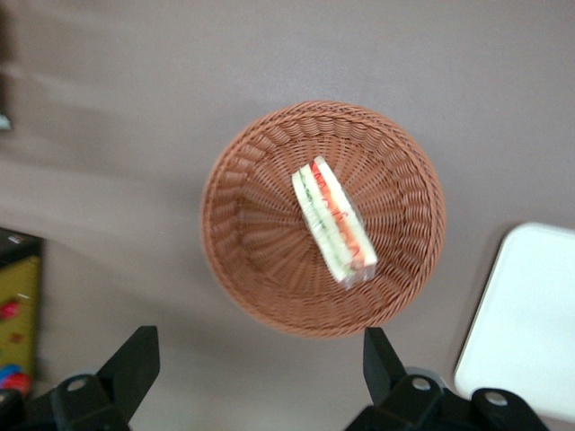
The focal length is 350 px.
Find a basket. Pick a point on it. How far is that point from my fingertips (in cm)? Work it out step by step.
Where the fingertips would meet: pixel (264, 331), depth: about 16.3 cm
Basket: pixel (243, 270), depth: about 47.0 cm
Forward = object depth - fingertip depth = 47.0 - 16.3 = 30.7 cm
Right of the fingertips: about -5.1 cm
Down from the fingertips: about 1.6 cm
Distance = sqrt(forward^2 + right^2 + down^2) = sqrt(30.7^2 + (-5.1)^2 + 1.6^2) = 31.2 cm
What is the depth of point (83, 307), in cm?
52.5
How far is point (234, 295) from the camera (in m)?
0.450
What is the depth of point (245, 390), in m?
0.541
